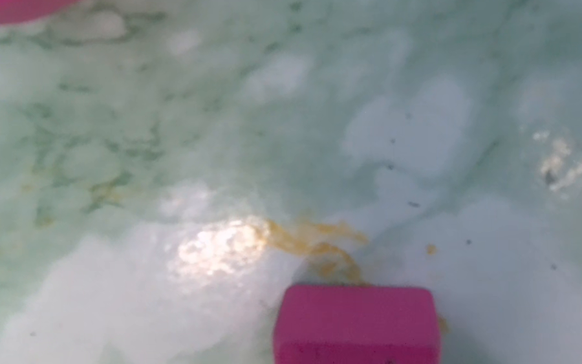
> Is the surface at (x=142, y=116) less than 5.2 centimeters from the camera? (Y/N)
N
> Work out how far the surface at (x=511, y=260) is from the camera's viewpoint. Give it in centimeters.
Roughly 7.8 centimeters from the viewpoint.
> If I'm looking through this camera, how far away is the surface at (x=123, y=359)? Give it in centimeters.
10.2 centimeters, roughly.
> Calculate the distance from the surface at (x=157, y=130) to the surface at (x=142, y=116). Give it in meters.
Roughly 0.003 meters in a straight line.
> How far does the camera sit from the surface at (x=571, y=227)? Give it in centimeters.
7.4 centimeters or so.
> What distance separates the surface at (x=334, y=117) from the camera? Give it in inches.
Approximately 2.9 inches.
